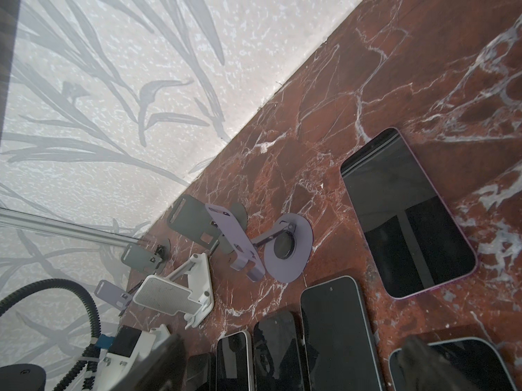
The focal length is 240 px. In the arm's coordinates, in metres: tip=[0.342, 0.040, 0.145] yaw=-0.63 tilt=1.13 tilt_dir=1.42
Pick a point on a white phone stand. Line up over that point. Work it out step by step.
White phone stand: pixel (177, 297)
Going straight down, the gripper lands at: (414, 343)
Error right in the picture ≈ -0.319 m
Error up in the picture ≈ 0.054 m
Picture right, in the arm's axes = (cos(yaw), sin(yaw)) = (cos(-0.63), sin(-0.63)) = (0.808, -0.589)
Picture up, in the arm's axes = (-sin(yaw), cos(yaw)) = (0.589, 0.808)
Move = error right × picture right + error up × picture up = -0.319 × (0.808, -0.589) + 0.054 × (0.589, 0.808) = (-0.226, 0.232) m
Goal = tip + move = (0.342, 0.040) + (-0.226, 0.232) = (0.116, 0.272) m
Length of the move = √((-0.226)² + 0.232²) = 0.324 m
Lined up already (within 0.02 m)? 0.324 ≥ 0.02, so no
